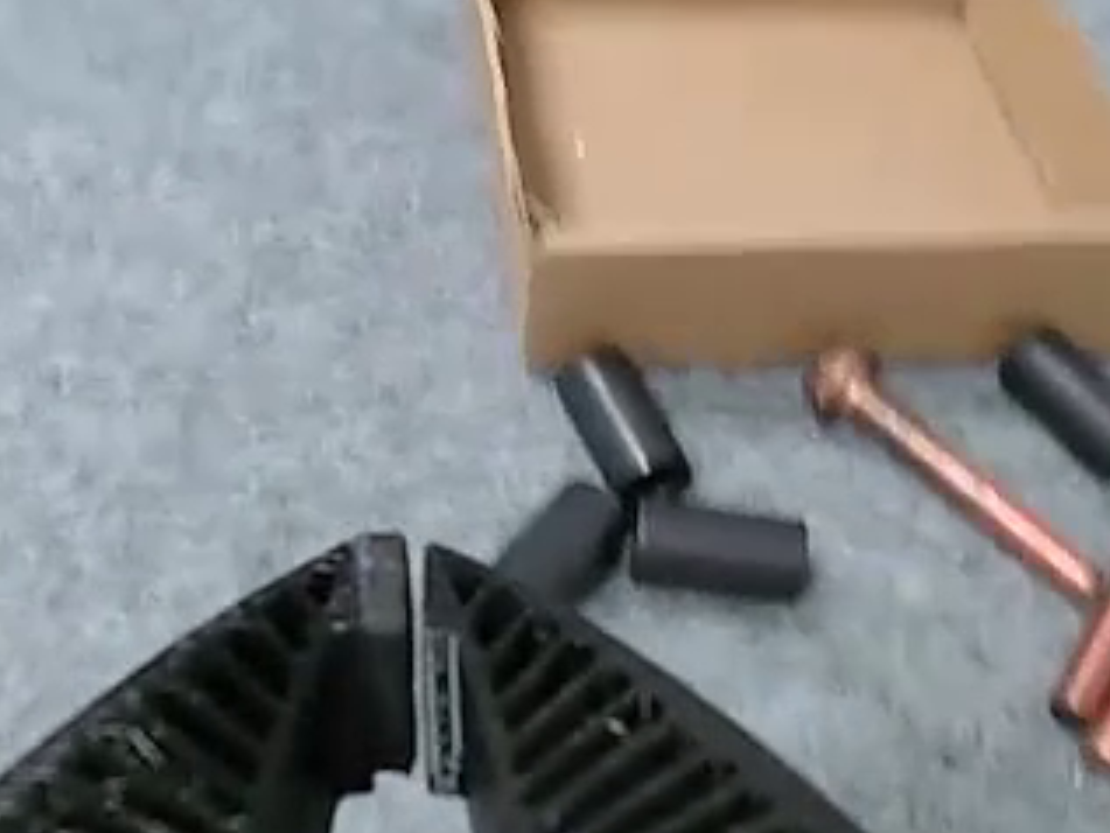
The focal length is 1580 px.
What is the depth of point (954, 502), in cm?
33.2
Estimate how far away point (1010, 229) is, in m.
0.340
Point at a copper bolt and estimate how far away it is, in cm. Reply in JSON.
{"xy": [842, 379], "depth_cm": 34.6}
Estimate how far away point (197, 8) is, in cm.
45.1
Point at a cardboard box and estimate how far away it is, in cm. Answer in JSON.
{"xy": [810, 117], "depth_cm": 41.9}
